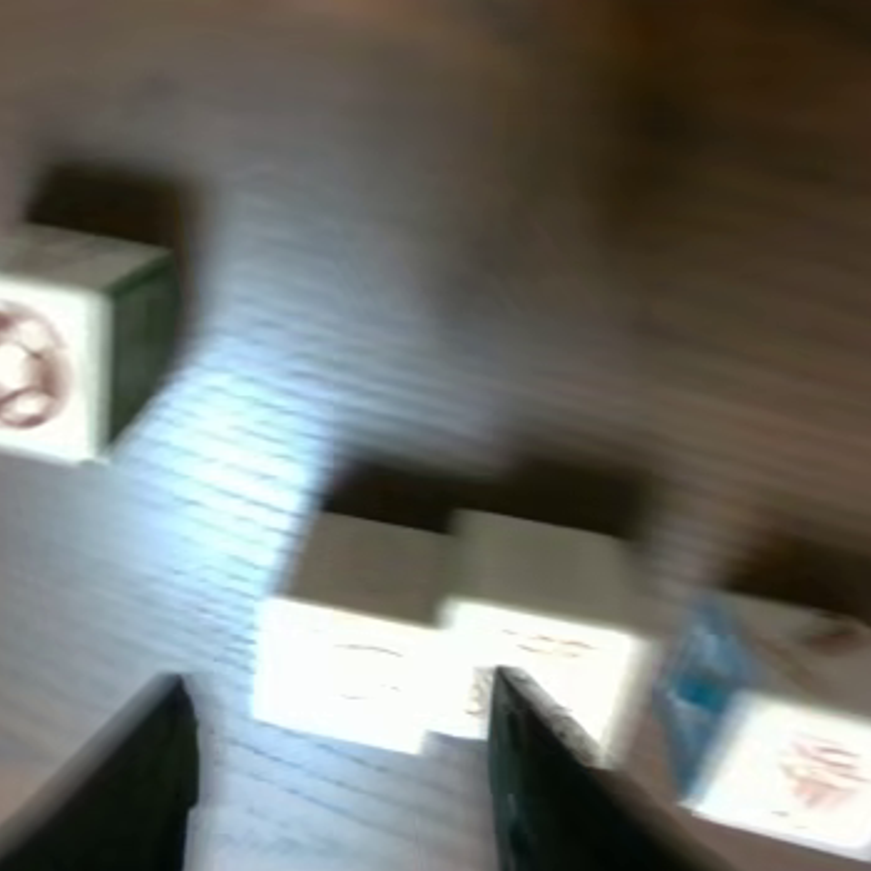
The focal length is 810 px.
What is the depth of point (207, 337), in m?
0.15
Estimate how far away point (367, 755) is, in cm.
18.6
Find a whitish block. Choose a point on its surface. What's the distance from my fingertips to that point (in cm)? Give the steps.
Where the fingertips would meet: at (324, 738), depth: about 9.5 cm
Whitish block: at (812, 760), depth: about 12.8 cm
Ahead = object depth - fingertip depth = 12.8 - 9.5 = 3.3 cm
Right of the fingertips: about 7.8 cm
Down from the fingertips: about 1.6 cm
Distance = sqrt(ahead^2 + right^2 + down^2) = sqrt(3.3^2 + 7.8^2 + 1.6^2) = 8.6 cm
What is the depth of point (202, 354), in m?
0.15
